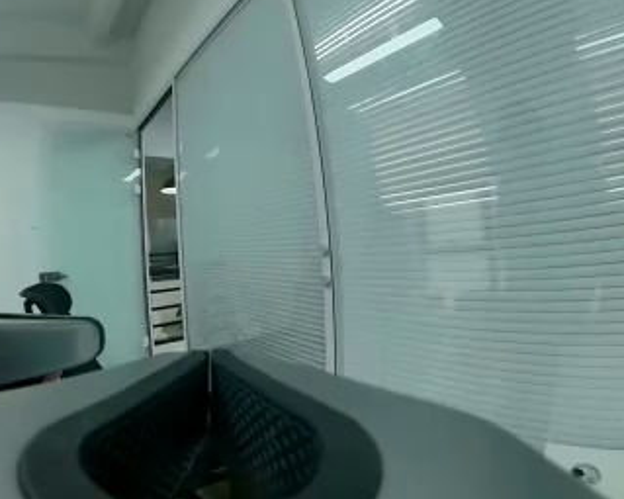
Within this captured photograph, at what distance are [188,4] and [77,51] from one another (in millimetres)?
1521

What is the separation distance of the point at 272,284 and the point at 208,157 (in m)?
0.76

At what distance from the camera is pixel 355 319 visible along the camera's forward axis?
913 mm

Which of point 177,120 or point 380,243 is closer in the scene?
point 380,243

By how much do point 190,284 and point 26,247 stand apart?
1494 millimetres

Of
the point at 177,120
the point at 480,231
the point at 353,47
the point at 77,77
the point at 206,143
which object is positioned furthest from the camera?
the point at 77,77

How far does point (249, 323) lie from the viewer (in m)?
1.28

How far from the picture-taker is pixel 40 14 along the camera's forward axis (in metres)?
1.43

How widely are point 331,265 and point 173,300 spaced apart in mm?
2089

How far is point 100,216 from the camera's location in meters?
2.06

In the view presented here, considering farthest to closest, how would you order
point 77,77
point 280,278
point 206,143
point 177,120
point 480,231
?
1. point 77,77
2. point 177,120
3. point 206,143
4. point 280,278
5. point 480,231

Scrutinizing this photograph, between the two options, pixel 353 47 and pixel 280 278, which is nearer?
pixel 353 47

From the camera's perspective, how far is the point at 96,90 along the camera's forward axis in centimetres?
199.2

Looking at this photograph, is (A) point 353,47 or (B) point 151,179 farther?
(B) point 151,179

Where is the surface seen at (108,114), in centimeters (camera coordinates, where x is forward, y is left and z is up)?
(208.3, 181.5, 124.3)

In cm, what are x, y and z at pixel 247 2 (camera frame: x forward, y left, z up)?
(106.8, 22.7, 113.1)

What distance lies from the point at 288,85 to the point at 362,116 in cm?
35.0

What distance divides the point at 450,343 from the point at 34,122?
9.972 ft

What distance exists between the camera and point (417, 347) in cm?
79.0

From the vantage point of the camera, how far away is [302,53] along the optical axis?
909mm

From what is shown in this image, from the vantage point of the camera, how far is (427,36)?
0.66 metres

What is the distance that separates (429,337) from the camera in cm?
76.7

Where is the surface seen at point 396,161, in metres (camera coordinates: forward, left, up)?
(0.779, -0.228, 0.225)
